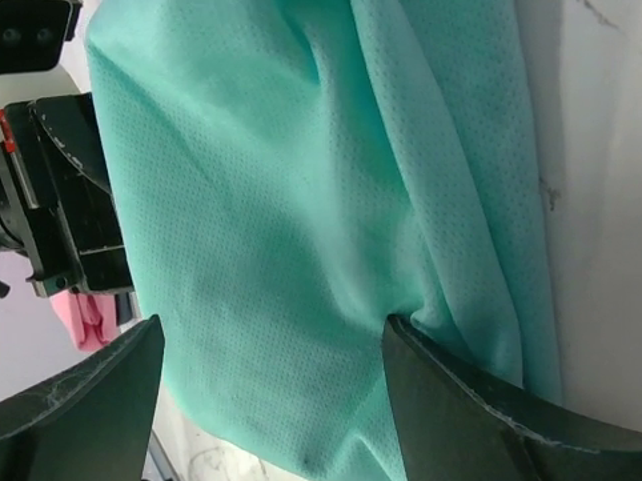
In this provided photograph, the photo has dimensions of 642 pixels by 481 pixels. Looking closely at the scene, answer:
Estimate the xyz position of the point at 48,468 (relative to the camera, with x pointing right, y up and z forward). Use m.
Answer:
(-0.040, -0.033, 0.072)

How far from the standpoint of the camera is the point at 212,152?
152 millimetres

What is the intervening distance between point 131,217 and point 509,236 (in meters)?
0.11

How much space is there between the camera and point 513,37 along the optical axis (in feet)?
0.34

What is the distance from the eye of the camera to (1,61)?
0.25 metres

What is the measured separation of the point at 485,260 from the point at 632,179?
3.0 centimetres

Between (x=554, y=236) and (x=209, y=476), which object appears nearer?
(x=554, y=236)

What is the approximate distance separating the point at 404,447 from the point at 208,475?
0.41 meters

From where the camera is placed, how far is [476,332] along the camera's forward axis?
117 millimetres

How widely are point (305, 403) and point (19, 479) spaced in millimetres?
105

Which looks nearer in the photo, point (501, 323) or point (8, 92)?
point (501, 323)

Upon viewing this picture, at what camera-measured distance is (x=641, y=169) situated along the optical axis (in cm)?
9.2

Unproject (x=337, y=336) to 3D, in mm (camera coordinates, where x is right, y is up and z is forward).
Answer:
(5, -29, 155)

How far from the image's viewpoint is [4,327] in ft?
2.44

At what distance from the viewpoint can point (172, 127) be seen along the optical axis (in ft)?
0.50

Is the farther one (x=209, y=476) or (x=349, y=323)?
(x=209, y=476)

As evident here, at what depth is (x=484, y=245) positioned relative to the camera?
0.11 m

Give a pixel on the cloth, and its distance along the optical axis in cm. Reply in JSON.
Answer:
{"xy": [281, 205], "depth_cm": 15.1}
